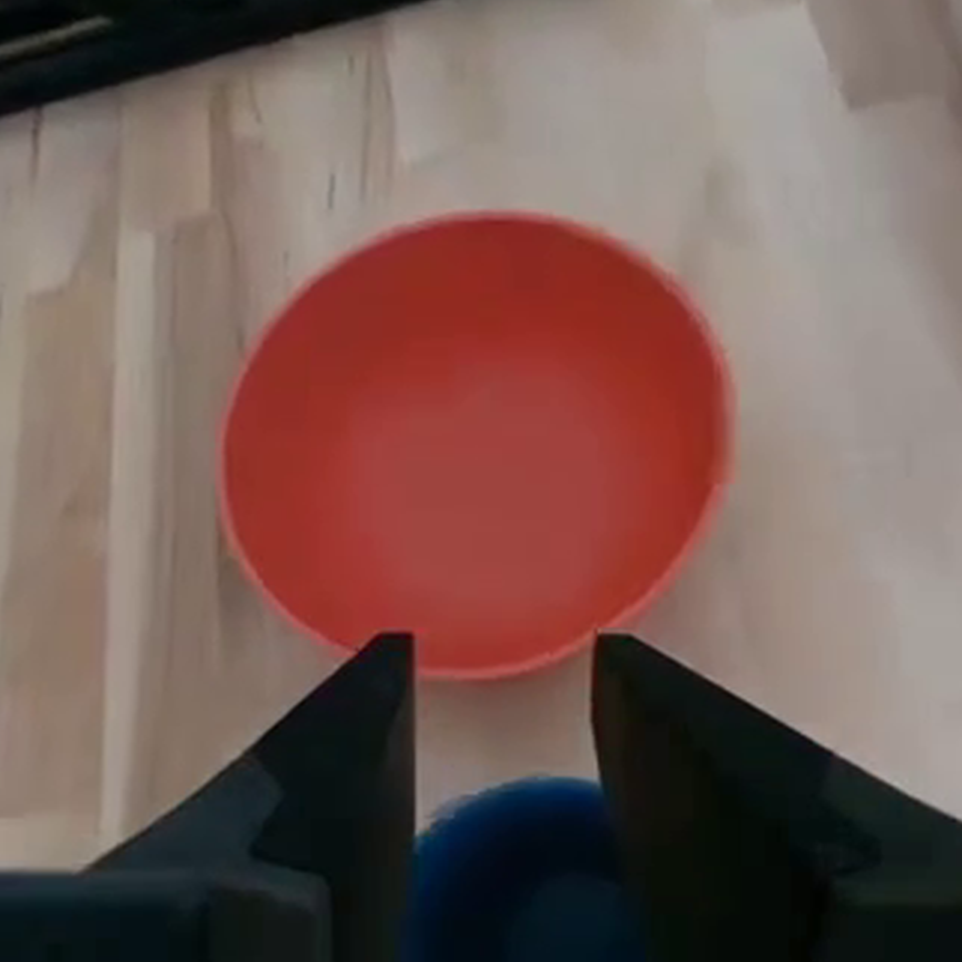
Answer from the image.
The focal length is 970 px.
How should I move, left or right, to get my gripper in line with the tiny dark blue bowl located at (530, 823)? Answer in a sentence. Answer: Relative to the end effector, the tiny dark blue bowl located at (530, 823) falls on the right.
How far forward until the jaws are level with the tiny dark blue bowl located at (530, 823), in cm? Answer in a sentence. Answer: The forward offset of the tiny dark blue bowl located at (530, 823) from the gripper's fingertips along the gripper's axis is 8.2 centimetres.
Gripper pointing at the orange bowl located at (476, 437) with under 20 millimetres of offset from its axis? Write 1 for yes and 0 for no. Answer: 0
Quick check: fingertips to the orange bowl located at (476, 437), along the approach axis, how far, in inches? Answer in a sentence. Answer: Looking down the gripper's axis, the fingertips are behind the orange bowl located at (476, 437) by 9.2 inches.
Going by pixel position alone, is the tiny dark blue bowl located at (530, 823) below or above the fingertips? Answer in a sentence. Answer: In the image, the tiny dark blue bowl located at (530, 823) is below the fingertips.
